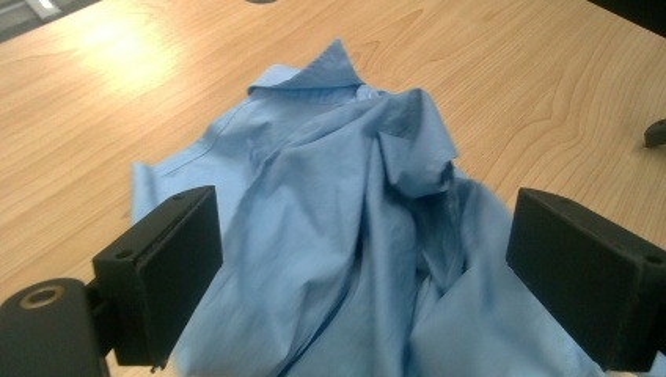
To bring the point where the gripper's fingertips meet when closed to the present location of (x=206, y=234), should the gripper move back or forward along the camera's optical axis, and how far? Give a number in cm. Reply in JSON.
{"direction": "back", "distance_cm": 2.5}

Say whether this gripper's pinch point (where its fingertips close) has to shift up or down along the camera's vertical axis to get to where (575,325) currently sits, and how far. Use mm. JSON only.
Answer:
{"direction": "down", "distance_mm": 22}

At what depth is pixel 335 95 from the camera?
0.267 m

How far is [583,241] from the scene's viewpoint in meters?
0.071

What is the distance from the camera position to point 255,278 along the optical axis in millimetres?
186

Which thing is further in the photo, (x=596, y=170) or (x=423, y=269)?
(x=596, y=170)

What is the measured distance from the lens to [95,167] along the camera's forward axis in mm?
238

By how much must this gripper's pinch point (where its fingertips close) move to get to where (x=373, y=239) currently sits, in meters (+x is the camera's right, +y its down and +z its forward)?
(0.014, 0.022, 0.085)

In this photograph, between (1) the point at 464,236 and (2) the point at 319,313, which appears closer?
(2) the point at 319,313

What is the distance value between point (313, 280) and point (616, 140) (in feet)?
0.902

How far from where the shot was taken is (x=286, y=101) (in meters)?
0.261

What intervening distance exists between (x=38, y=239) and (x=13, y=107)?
12.0 cm

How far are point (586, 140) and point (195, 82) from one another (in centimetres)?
32.3

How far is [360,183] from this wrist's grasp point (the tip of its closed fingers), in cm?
9.3

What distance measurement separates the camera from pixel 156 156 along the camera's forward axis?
0.802ft

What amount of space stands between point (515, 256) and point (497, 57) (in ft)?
0.923

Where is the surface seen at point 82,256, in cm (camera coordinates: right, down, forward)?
(-15.4, 4.2, 20.8)

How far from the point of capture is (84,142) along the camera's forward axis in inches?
9.71

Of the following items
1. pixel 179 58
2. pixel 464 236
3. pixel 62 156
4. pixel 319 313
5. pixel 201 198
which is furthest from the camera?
pixel 179 58

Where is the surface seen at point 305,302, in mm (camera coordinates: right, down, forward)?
(-15, 60, 180)

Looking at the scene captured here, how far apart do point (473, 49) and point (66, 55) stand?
0.359 m

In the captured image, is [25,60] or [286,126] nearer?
[286,126]

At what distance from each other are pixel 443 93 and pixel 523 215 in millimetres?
223

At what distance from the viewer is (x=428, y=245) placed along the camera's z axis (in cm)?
21.2

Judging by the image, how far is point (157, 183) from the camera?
0.233m

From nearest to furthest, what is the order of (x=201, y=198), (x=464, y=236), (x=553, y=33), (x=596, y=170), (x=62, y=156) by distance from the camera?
(x=201, y=198) → (x=464, y=236) → (x=62, y=156) → (x=596, y=170) → (x=553, y=33)

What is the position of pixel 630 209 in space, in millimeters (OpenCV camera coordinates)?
(217, 15, 247)
